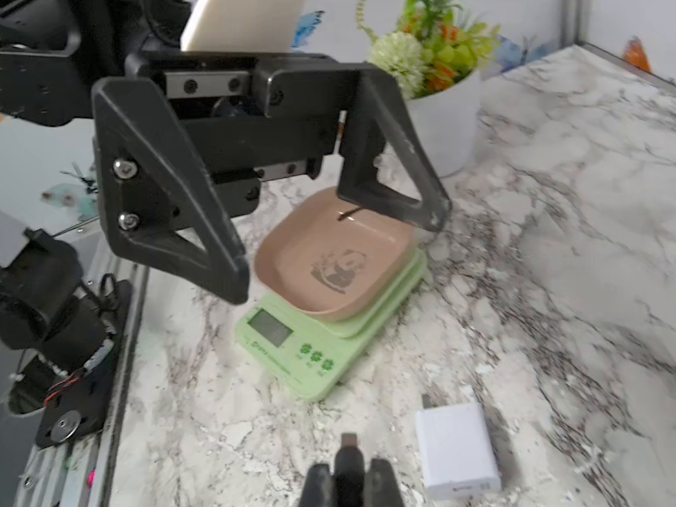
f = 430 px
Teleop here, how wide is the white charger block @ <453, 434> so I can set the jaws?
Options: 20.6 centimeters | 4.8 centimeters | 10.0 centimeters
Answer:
4.8 centimeters
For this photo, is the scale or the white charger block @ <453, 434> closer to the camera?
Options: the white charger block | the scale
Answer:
the white charger block
